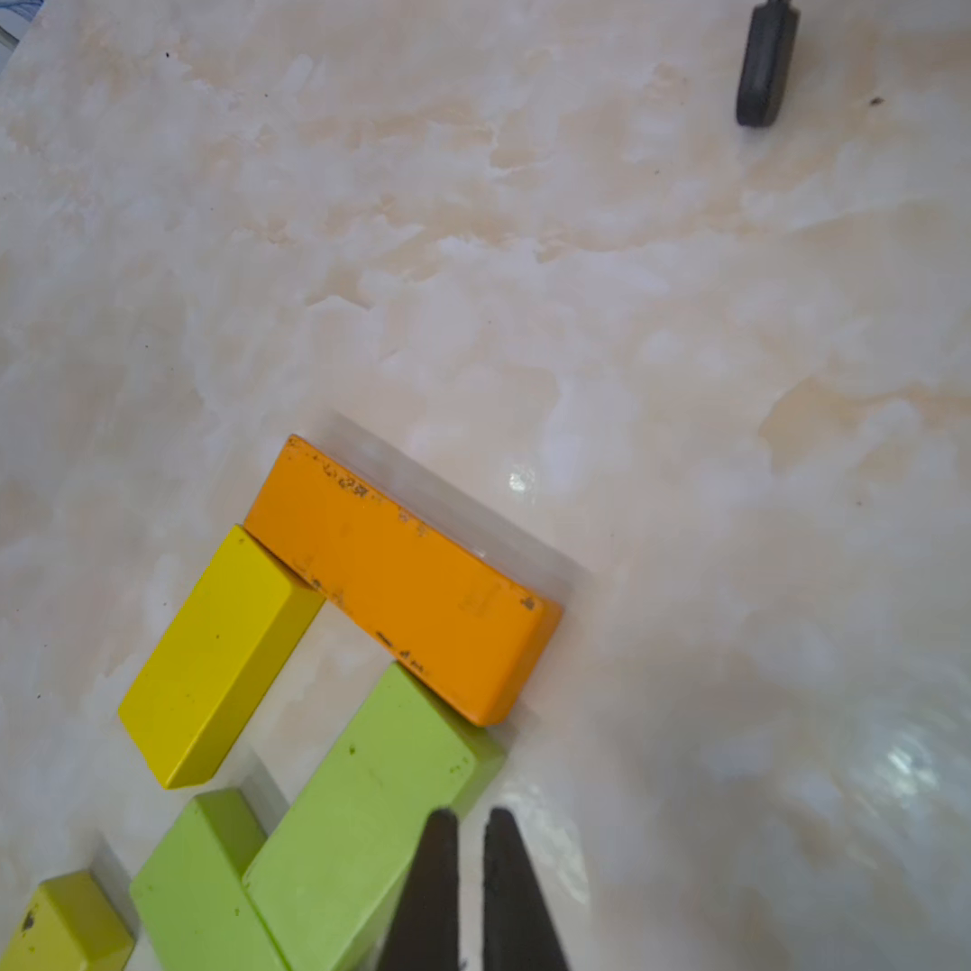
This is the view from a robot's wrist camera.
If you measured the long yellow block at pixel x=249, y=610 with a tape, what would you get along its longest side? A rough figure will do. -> about 6 centimeters
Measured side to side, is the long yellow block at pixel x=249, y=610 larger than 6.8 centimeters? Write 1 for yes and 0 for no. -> 0
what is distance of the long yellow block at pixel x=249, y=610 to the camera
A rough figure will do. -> about 16 centimeters
